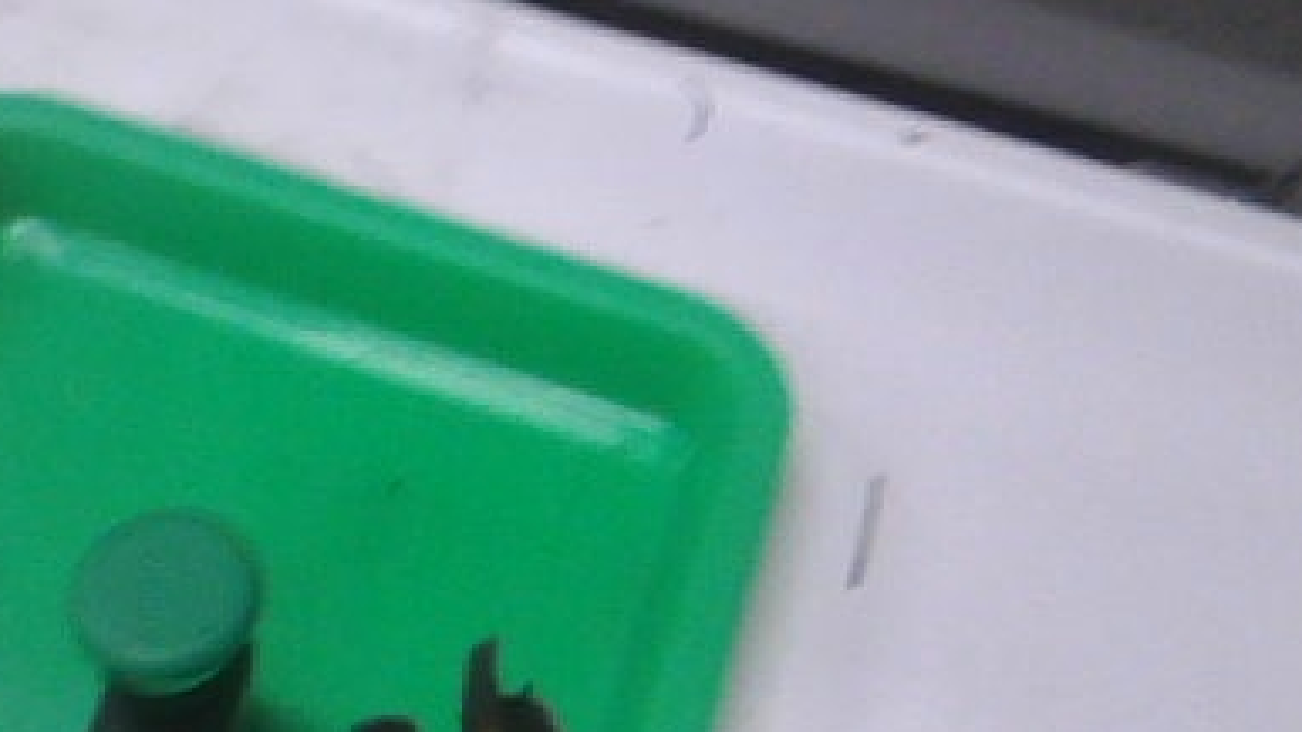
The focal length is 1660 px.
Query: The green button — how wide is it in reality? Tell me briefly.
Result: The green button: about 3.7cm.
